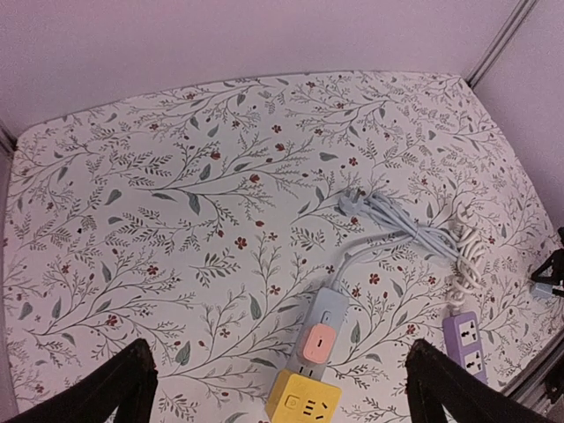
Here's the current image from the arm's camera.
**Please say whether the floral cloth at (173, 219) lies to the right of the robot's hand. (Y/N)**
N

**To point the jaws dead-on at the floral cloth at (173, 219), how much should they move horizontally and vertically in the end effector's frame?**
It's 15 cm left and 10 cm down.

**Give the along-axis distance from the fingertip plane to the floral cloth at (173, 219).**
30 cm along the approach axis.

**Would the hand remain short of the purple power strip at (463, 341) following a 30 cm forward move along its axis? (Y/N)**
N

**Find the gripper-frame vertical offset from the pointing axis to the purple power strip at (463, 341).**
Move the gripper 24 cm down.

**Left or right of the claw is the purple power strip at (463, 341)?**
Looks like right.

